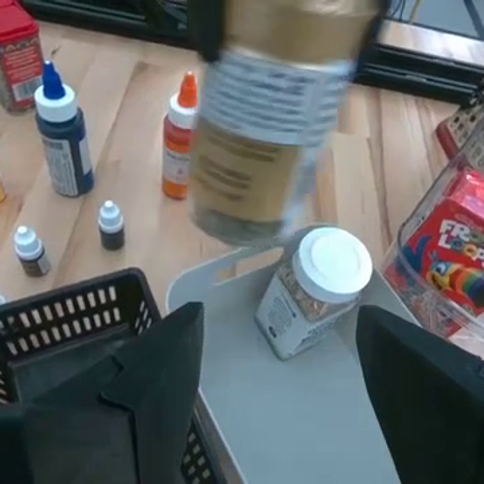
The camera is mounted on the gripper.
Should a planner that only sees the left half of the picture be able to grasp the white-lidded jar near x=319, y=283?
no

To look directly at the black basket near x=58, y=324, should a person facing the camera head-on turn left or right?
right

